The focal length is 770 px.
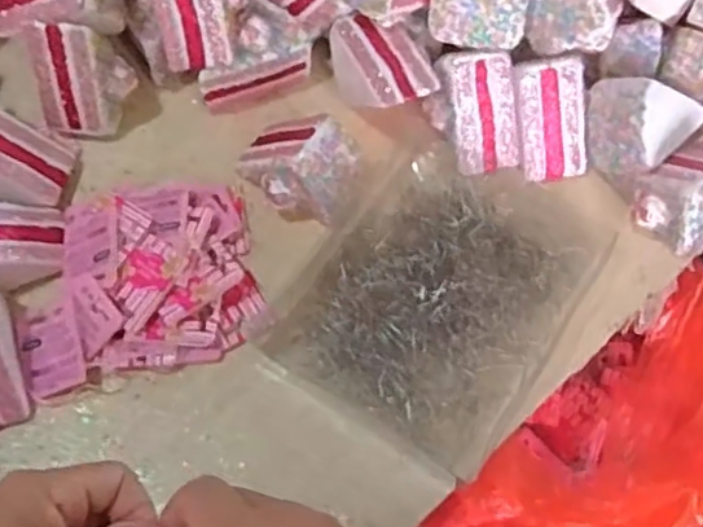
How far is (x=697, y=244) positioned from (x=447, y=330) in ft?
0.669

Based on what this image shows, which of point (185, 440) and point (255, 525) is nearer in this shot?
point (255, 525)

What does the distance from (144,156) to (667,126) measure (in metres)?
0.404

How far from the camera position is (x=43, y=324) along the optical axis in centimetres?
53.6

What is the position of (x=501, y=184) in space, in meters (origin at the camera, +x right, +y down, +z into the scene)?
(0.118, -0.062, 0.602)

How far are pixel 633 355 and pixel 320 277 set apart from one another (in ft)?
1.107

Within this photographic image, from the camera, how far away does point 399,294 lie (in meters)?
0.556

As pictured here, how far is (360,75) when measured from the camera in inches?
22.18

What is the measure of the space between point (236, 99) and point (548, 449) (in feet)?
1.353

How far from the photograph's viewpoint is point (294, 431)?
1.698 feet

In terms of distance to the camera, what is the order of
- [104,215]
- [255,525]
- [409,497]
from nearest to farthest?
[255,525] < [409,497] < [104,215]

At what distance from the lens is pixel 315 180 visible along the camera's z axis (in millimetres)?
549

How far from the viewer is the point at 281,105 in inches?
25.25

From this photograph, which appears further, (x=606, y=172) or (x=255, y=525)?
(x=606, y=172)

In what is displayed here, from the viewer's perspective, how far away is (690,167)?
0.556 meters

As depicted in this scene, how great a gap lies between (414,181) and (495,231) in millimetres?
76

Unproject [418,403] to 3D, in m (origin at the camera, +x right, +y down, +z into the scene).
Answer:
(0.046, 0.095, 0.526)

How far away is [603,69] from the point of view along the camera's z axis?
0.605 meters

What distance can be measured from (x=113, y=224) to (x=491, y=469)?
327 mm

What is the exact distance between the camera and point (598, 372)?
718 mm

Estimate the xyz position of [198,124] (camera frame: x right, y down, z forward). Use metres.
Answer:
(-0.124, -0.112, 0.631)

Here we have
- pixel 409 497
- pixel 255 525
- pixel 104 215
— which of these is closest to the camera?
pixel 255 525
